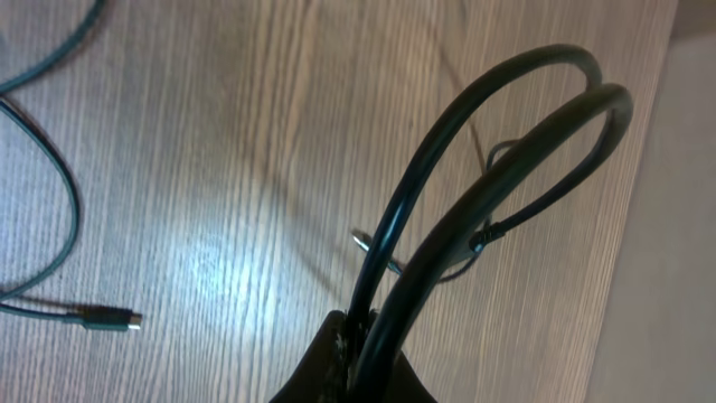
Where along the depth axis is the point at x=681, y=162, counting from the camera?
[A] 36.4 centimetres
[B] 19.4 centimetres

[A]

How far away from the viewer does the point at x=365, y=71 sit?
[A] 45.3 centimetres
[B] 26.5 centimetres
[C] 77.4 centimetres

[B]

From the camera's viewpoint, is the point at x=602, y=191 closer in than the point at x=398, y=46?
[A] Yes
[B] No

[B]

Estimate how far the point at x=602, y=191 lies from the point at x=361, y=217 in the physical scene.
[A] 54.7 centimetres
[B] 27.6 centimetres
[C] 108.4 centimetres
[D] 214.9 centimetres

[B]

Is the point at x=361, y=217 out past 60 centimetres from the camera?
[A] Yes
[B] No

[B]

